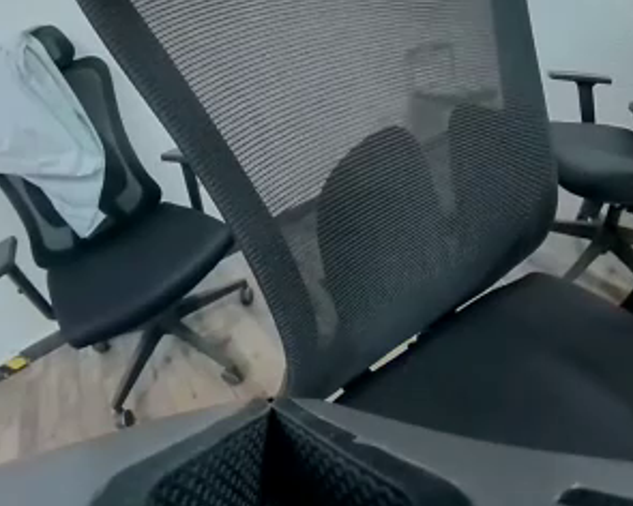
Distance from camera to pixel <297, 3>: does it exceed 150 mm? Answer yes or no.
=> yes
Measure how far pixel <144, 142> and pixel <127, 387> are from each other. (in millimetres)
=> ~817 mm
What is the true 3D distance from pixel <252, 262> to pixel <331, 73> in millimetres?
=> ~170 mm
Looking at this photo, what's the depth of pixel <166, 339> in millimetres?
=> ~1106 mm
Pixel <144, 142> is how far from the camera in millimetres?
=> ~979 mm
